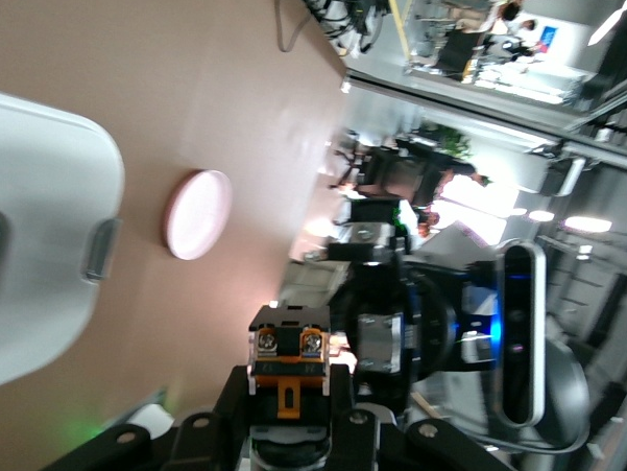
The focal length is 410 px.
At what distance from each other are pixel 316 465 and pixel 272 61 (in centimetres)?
89.8

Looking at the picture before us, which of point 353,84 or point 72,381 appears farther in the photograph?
point 353,84

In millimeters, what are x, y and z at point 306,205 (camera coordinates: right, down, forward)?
(-27, -112, 1503)

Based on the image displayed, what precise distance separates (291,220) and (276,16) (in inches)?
27.44

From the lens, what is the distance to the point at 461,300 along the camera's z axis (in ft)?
1.023

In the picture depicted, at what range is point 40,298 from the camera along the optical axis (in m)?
0.351

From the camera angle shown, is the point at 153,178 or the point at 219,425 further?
the point at 153,178

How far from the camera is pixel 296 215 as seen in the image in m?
1.442

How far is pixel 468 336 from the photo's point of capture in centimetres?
30.3

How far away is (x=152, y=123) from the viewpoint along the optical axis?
624 mm

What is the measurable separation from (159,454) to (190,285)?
2.732 feet

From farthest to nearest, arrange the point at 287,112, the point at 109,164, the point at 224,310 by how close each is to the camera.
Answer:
1. the point at 224,310
2. the point at 287,112
3. the point at 109,164

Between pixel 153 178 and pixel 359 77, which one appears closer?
pixel 153 178

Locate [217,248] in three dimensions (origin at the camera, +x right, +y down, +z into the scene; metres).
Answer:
(-0.229, 0.030, 0.968)

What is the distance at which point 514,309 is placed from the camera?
29.0 centimetres

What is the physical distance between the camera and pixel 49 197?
0.327 meters

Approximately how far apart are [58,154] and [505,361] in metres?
0.379

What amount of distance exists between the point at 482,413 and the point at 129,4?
60.2 centimetres

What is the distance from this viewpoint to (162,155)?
2.197ft

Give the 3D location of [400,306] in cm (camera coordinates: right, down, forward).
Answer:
(6.4, 5.2, 29.8)

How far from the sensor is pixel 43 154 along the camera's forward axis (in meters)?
0.310

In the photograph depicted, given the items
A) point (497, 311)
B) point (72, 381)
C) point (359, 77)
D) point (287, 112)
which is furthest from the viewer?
point (359, 77)

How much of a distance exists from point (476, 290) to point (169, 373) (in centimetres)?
86.3
